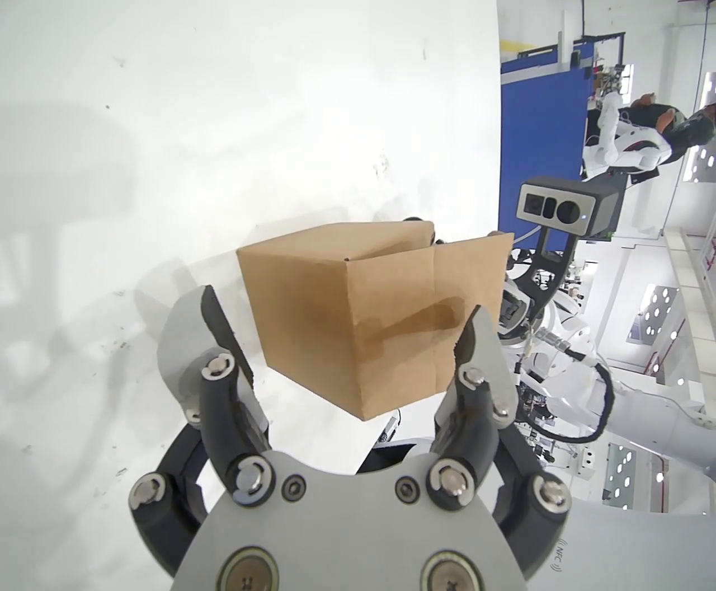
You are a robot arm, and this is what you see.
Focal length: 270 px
For the surface at 131,477 and the surface at 428,504, which is farther from the camera?
That would be the surface at 131,477.

For the surface at 264,219 and the grey metal plate at 347,533, which is farther from the camera?
That would be the surface at 264,219.

For the surface at 84,317 and the surface at 244,161, which is farther from the camera?
That would be the surface at 244,161.

For the surface at 98,170 and the surface at 566,332, which is farther from the camera?
That would be the surface at 566,332.

How far would I have to move to get from the grey metal plate at 347,533 to the surface at 84,317 in a straight line?
Around 4.9 inches, point to point.

